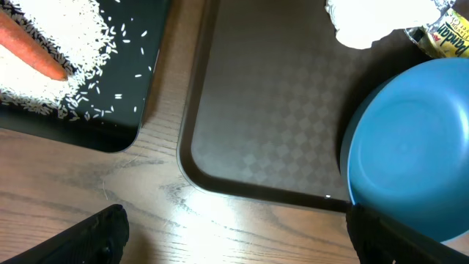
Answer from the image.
With axes x right, y down, z forward, give the vector in cm that goes from the camera to the carrot.
(-19.3, -8.0, 21.0)
